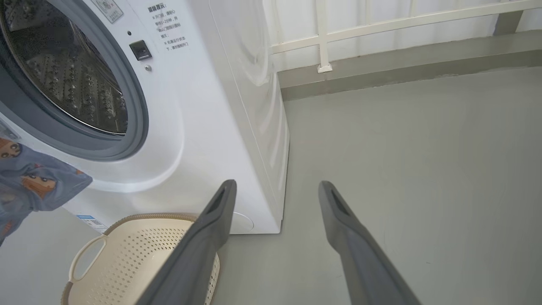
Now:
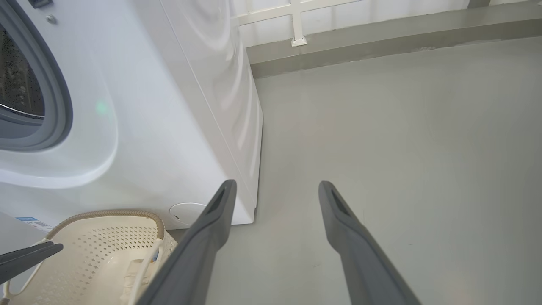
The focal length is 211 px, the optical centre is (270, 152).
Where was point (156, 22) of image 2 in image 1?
[223, 71]
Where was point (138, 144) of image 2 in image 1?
[195, 159]
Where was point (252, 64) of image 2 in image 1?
[282, 88]
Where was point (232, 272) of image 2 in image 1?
[260, 276]
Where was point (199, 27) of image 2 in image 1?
[247, 69]
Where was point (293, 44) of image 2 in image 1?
[319, 70]
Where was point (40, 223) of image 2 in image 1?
[95, 221]
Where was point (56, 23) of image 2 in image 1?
[151, 70]
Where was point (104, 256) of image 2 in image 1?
[146, 255]
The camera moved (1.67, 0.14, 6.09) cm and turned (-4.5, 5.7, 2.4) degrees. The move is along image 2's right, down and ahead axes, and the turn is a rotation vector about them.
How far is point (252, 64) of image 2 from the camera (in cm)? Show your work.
Same point in image 1: (282, 88)
Lens distortion: small
With the camera's turn undone = (282, 88) rotated by (4.5, -5.7, -2.4) degrees = (258, 69)
Parallax in x = 258 - 252 = 6 px, too small to triangulate
Depth ≈ 91.9 cm
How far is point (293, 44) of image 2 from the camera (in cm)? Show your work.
Same point in image 1: (319, 70)
Lens distortion: small
With the camera's turn undone = (319, 70) rotated by (4.5, -5.7, -2.4) degrees = (295, 50)
Parallax in y = 50 - 44 = 6 px, too small to triangulate
Depth ≈ 95.0 cm
